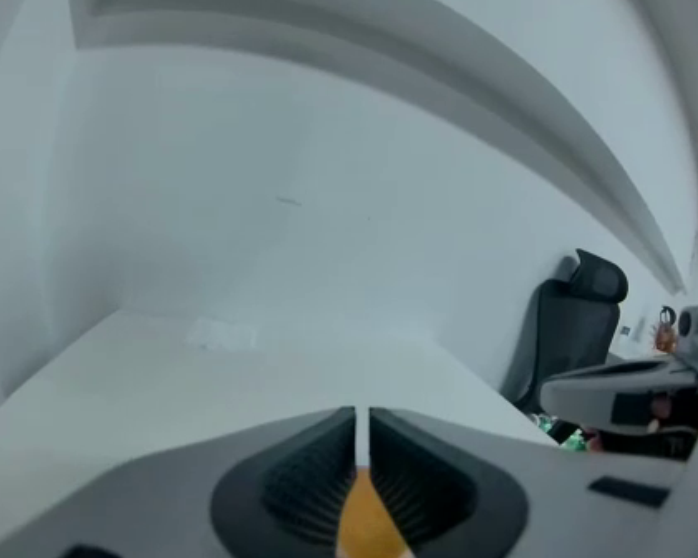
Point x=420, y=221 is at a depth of 56.5 cm.
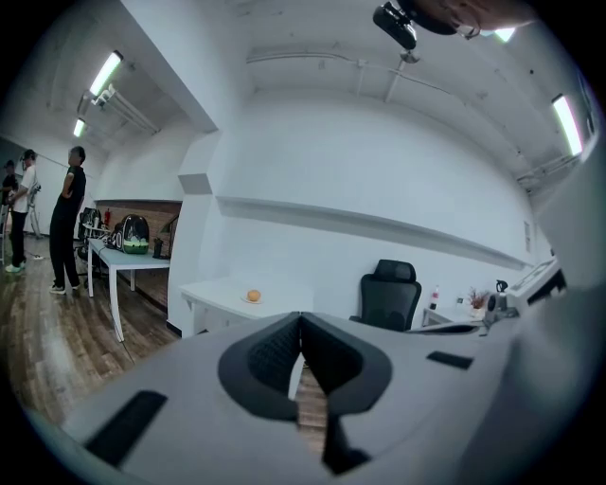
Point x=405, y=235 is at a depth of 115.8 cm.
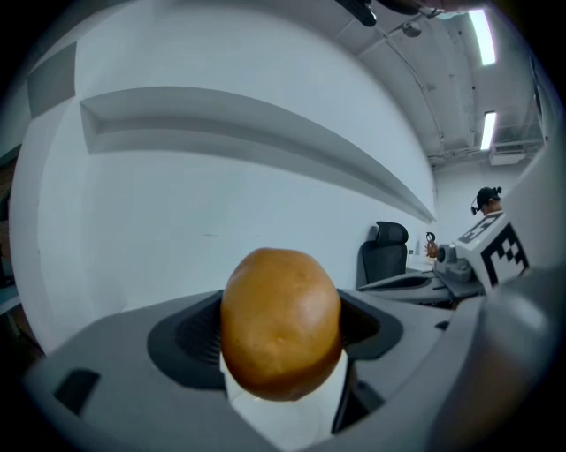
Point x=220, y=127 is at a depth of 41.1 cm.
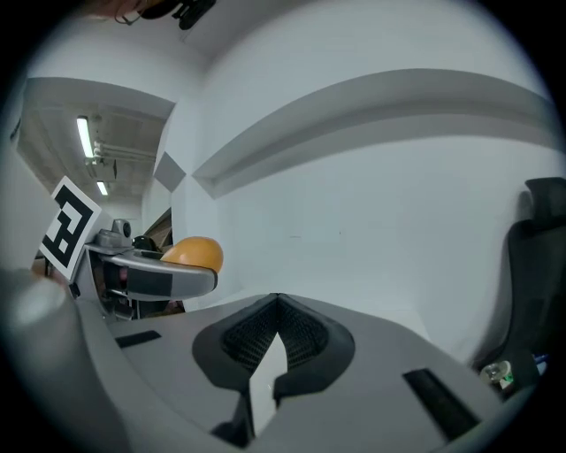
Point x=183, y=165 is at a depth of 66.8 cm.
